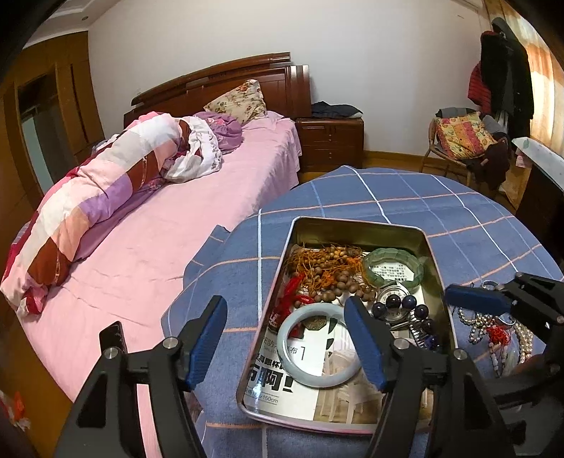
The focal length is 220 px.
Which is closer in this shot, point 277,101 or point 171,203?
point 171,203

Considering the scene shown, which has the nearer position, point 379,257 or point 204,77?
point 379,257

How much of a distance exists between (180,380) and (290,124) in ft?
5.513

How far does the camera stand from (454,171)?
120.7 cm

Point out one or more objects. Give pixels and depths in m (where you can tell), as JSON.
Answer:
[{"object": "metal tin", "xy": [357, 225], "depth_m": 0.230}, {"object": "blue checked tablecloth", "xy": [407, 196], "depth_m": 0.329}, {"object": "green stone bracelet", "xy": [393, 264]}, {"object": "pink bed", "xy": [183, 218], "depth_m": 0.624}, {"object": "pale jade bangle", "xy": [318, 344]}]

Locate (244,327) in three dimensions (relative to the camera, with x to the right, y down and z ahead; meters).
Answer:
(-0.035, 0.088, 0.182)

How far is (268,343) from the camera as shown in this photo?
16.0 centimetres

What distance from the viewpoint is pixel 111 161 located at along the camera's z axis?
616 millimetres

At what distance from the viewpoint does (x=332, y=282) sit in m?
0.194

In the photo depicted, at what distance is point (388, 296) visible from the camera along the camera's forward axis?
0.167 metres

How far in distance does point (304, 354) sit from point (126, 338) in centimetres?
37.6

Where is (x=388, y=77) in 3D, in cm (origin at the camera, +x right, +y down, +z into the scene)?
(95.8, -141.7, 147.9)

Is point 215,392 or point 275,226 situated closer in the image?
point 215,392

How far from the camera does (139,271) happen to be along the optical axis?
45.8 centimetres

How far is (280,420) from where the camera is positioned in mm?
85

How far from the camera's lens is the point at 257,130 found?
1.410 meters

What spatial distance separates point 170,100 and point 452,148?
238.7 centimetres

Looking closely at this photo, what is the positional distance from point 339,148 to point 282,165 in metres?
0.782
